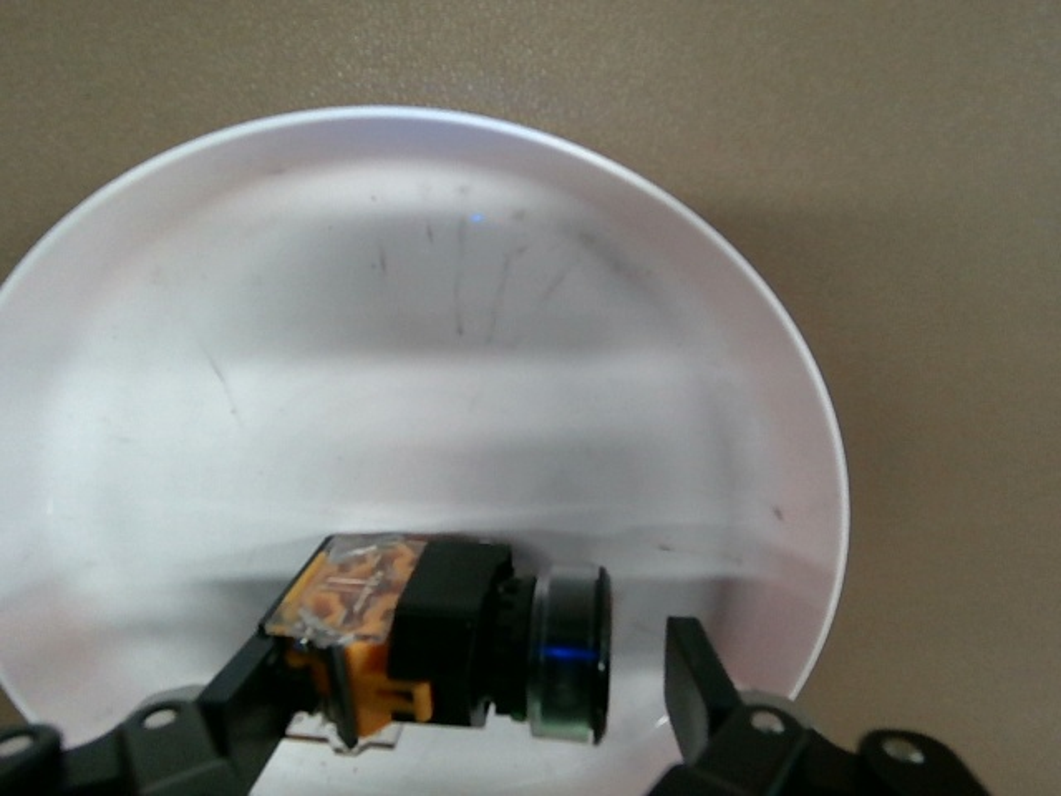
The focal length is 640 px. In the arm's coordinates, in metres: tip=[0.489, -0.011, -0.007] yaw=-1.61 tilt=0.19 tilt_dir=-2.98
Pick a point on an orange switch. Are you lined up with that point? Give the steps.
Orange switch: at (443, 650)
Spot straight below the gripper: (492, 634)
Error right in the image: about -0.008 m
Error up in the image: about 0.027 m, ignoring height (the point only appears below the landing spot because of the viewpoint)
Image right, in the arm's axes = (cos(yaw), sin(yaw)) = (cos(-1.61), sin(-1.61)) = (-0.039, -0.999)
Image up, in the arm's axes = (-sin(yaw), cos(yaw)) = (0.999, -0.039)
Move = error right * image right + error up * image up = -0.008 * (-0.039, -0.999) + 0.027 * (0.999, -0.039) = (0.027, 0.007) m
Goal = tip + move = (0.489, -0.011) + (0.027, 0.007) = (0.516, -0.004) m
Distance to move = sqrt(0.027^2 + 0.007^2) = 0.028 m
Lined up (within 0.02 m)? 0.028 >= 0.02, so no
